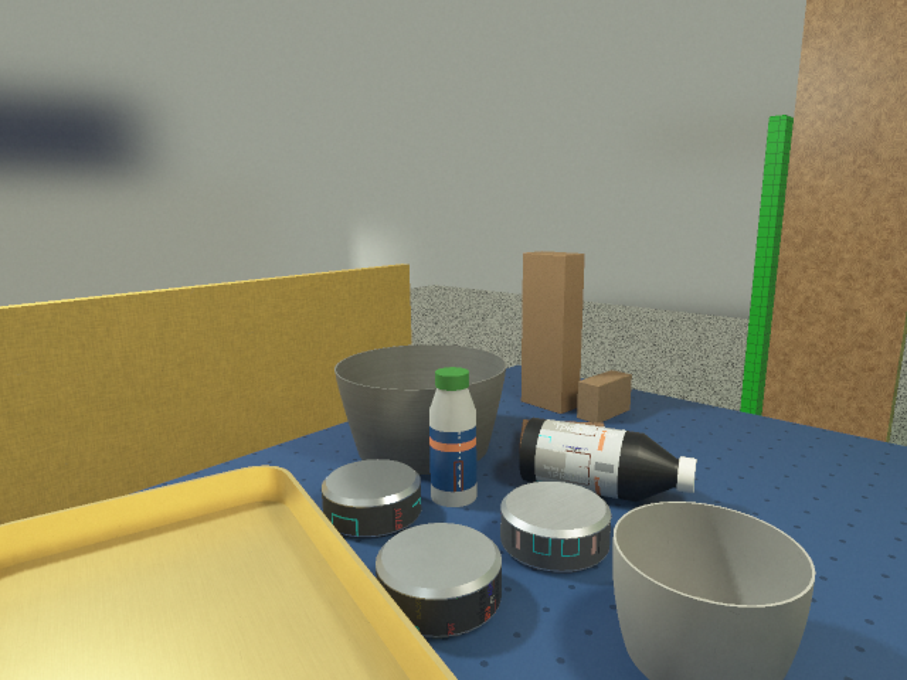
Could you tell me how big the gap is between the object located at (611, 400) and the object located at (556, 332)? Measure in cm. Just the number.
2

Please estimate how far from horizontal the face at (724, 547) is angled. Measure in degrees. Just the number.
85

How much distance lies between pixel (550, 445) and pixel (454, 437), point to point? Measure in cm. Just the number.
9

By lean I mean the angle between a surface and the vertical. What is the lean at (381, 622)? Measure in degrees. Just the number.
0

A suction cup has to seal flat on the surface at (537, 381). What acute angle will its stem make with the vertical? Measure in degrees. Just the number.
90

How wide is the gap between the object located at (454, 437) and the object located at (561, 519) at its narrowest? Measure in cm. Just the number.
5

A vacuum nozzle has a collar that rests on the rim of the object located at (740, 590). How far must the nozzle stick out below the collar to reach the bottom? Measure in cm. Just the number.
6

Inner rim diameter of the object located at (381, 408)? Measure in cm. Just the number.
18

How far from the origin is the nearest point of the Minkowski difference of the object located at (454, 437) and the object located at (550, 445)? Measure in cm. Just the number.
4

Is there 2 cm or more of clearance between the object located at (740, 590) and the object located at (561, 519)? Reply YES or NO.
YES

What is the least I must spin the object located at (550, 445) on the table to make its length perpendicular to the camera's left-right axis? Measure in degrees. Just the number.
65

